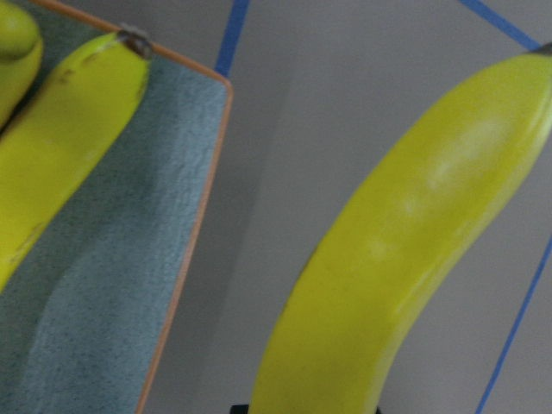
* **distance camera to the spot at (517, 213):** 412 mm.
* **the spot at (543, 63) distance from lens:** 105 mm.
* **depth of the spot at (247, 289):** 316 mm.
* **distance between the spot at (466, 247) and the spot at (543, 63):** 54 mm.
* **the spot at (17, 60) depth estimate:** 157 mm.
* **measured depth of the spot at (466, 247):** 99 mm.
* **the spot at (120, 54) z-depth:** 172 mm.
